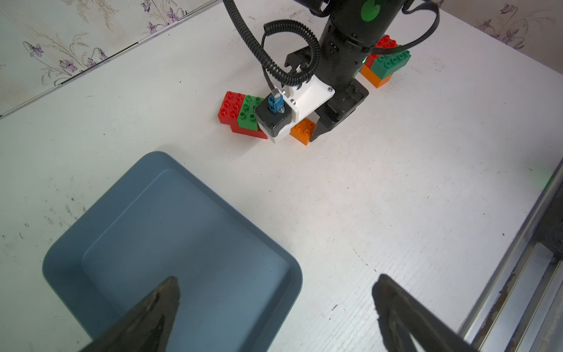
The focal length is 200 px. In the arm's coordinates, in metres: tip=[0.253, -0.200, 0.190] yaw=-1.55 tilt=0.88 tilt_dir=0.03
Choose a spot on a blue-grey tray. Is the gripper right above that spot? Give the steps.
Blue-grey tray: pixel (137, 243)
Going straight down, the gripper lands at: (279, 272)
Offset right in the image ≈ -0.198 m
Offset up in the image ≈ 0.034 m
Image right, in the arm's axes = (cos(yaw), sin(yaw)) = (cos(-1.55), sin(-1.55)) = (0.021, -1.000)
Image up, in the arm's axes = (-sin(yaw), cos(yaw)) = (1.000, 0.021)
Move = offset right * image right + offset up * image up = -0.198 * (0.021, -1.000) + 0.034 * (1.000, 0.021) = (0.030, 0.199) m
New position = tip + move = (0.253, -0.200) + (0.030, 0.199) = (0.283, -0.001) m
Length of the move = sqrt(0.030^2 + 0.199^2) = 0.201 m
Lined up (within 0.02 m)? 0.201 >= 0.02, so no
